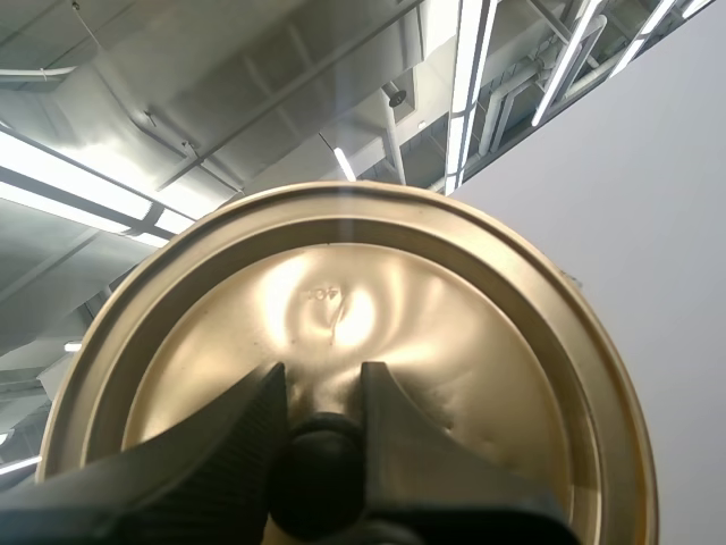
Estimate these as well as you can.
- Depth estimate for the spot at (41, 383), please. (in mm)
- 3274 millimetres
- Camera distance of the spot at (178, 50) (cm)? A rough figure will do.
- 143 centimetres
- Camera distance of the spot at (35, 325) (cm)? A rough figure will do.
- 228 centimetres
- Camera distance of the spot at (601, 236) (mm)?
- 399 millimetres
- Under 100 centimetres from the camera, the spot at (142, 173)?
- No
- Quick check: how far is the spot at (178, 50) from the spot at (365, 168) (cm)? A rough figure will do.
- 164 centimetres
